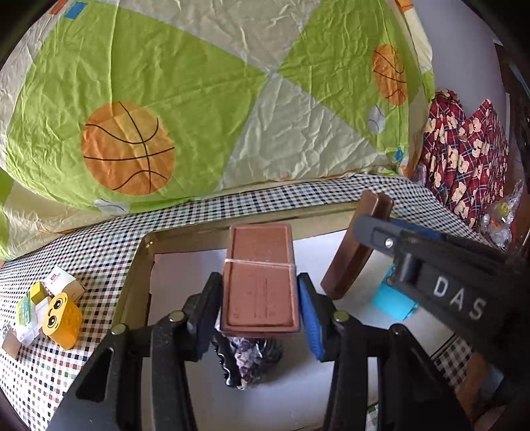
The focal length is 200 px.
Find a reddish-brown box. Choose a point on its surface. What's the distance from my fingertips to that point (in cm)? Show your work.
Where the fingertips would meet: pixel (258, 279), depth ≈ 13.1 cm
Reddish-brown box: pixel (260, 293), depth ≈ 10.4 cm
Ahead = object depth - fingertip depth = 10.4 - 13.1 = -2.7 cm
Right of the fingertips ≈ 0.1 cm
Down from the fingertips ≈ 0.1 cm
Total distance = √(ahead² + right² + down²) = √((-2.7)² + 0.1² + 0.1²) = 2.7 cm
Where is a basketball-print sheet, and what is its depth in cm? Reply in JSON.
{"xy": [131, 105], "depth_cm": 20.7}
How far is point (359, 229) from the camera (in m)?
0.119
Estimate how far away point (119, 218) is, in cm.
32.5
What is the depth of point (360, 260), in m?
0.136
